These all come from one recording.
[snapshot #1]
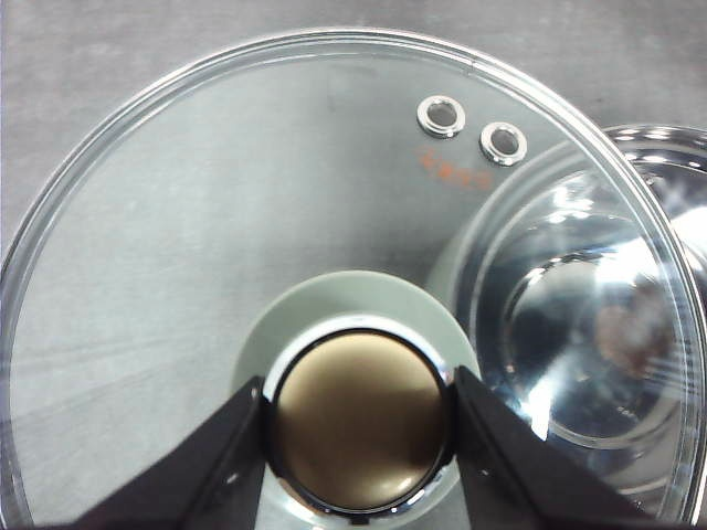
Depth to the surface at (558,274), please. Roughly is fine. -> It's 37 centimetres away.
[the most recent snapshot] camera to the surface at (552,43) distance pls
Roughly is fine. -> It's 46 centimetres away.
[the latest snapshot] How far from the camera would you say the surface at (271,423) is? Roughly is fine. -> About 9 centimetres.
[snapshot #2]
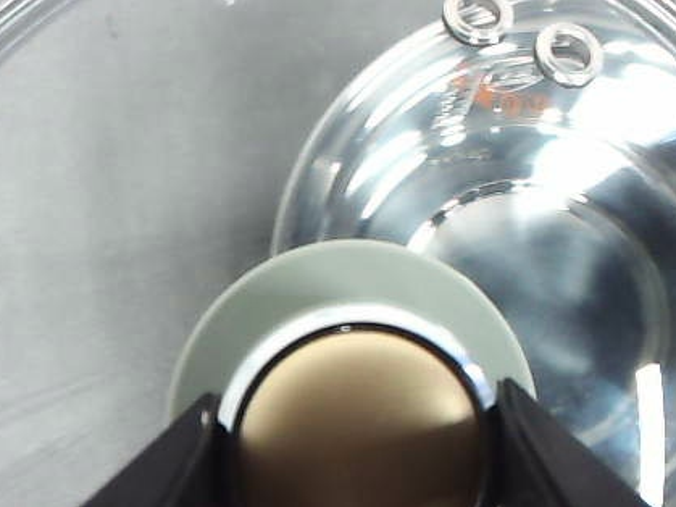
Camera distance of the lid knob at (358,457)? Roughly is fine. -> It's roughly 9 centimetres from the lens.
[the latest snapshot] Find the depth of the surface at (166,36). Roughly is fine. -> I'd estimate 45 centimetres.
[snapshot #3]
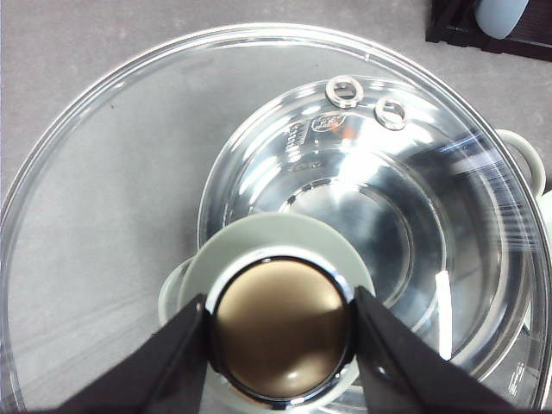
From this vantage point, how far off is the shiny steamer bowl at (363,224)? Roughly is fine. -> It's 38 centimetres away.
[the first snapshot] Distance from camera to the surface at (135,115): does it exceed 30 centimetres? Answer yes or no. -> No.
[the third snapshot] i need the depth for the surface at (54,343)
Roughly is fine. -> It's roughly 38 centimetres from the lens.
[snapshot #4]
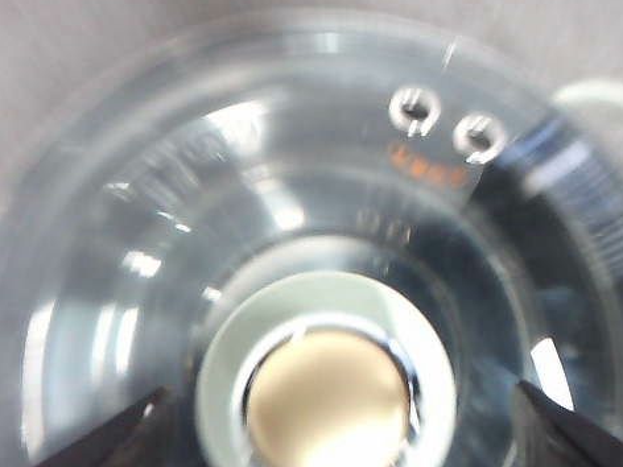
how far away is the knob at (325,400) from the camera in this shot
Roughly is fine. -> Around 14 centimetres.
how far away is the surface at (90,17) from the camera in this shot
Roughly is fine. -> The camera is 37 centimetres from the surface at (90,17).
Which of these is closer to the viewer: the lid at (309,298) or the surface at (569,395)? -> The lid at (309,298) is in front.
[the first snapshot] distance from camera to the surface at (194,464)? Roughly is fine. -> 7 centimetres, roughly.
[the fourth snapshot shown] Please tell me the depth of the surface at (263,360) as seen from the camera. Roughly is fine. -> Roughly 14 centimetres.
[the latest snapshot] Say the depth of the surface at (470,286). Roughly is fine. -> 29 centimetres from the camera.
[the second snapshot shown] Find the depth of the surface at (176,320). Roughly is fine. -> Roughly 41 centimetres.
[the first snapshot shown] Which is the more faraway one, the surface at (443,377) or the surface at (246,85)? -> The surface at (246,85) is further away.
